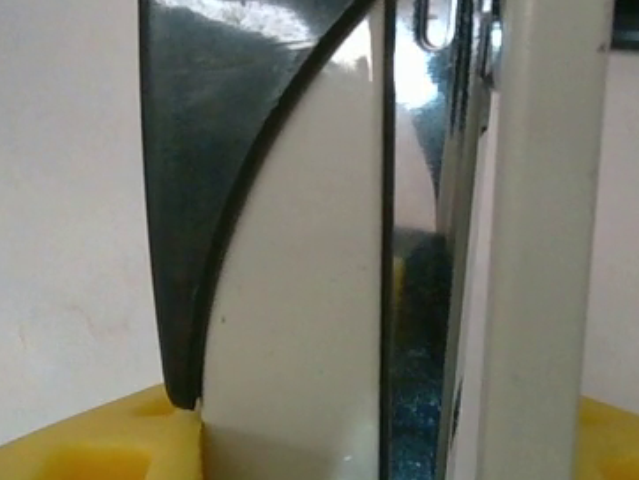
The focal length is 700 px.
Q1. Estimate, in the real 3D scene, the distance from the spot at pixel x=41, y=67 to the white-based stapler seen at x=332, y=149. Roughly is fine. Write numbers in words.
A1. Twenty-one centimetres.

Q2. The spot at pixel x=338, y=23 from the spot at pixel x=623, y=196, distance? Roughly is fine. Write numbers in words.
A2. Twelve centimetres.

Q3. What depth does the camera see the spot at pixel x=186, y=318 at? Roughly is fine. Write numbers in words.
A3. Seven centimetres.

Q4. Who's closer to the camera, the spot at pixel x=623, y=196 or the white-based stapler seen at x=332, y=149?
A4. The white-based stapler seen at x=332, y=149.

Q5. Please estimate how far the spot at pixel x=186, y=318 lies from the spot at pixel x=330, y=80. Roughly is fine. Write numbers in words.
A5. Three centimetres.

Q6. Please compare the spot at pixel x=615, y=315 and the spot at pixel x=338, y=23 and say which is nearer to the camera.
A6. The spot at pixel x=338, y=23.

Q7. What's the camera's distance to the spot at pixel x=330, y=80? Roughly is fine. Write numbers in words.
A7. Six centimetres.

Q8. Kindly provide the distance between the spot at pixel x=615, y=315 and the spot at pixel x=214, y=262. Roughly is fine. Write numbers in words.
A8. Eleven centimetres.

